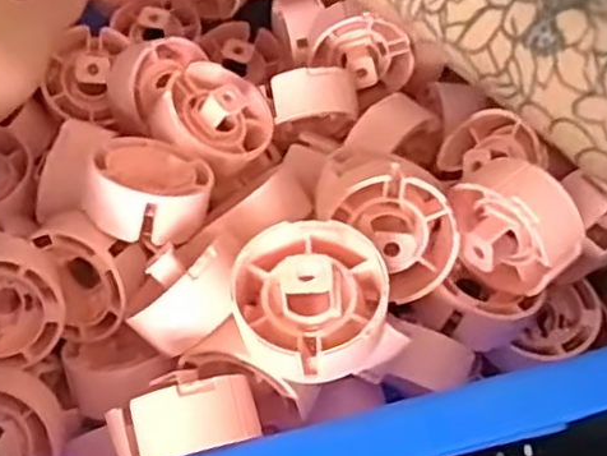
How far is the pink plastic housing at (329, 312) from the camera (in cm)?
27.2
